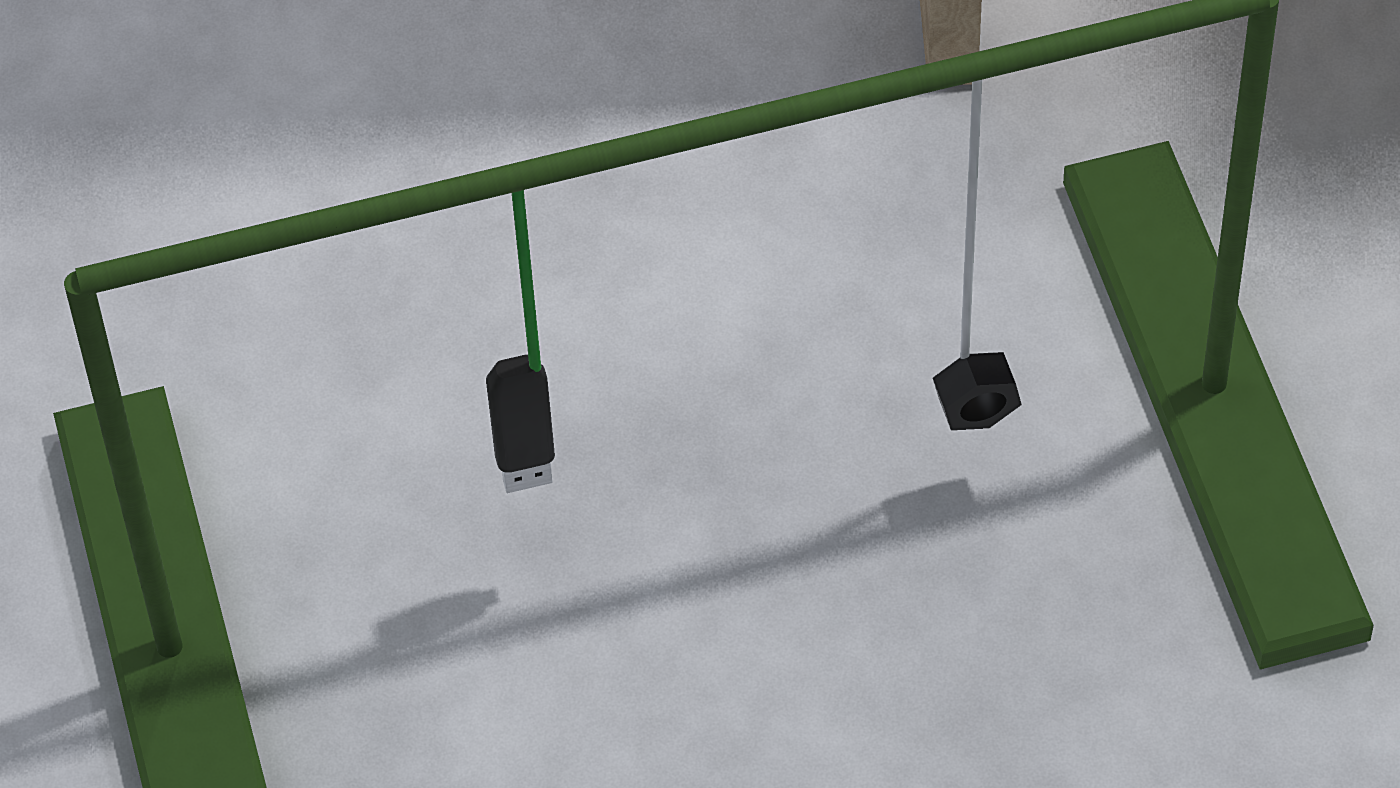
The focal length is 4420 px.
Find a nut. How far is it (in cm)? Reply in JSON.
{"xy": [977, 391], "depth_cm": 111.6}
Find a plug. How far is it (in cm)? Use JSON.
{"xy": [521, 423], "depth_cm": 108.3}
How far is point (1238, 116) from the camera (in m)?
1.06
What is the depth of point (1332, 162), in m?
1.22
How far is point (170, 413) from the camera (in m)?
1.17
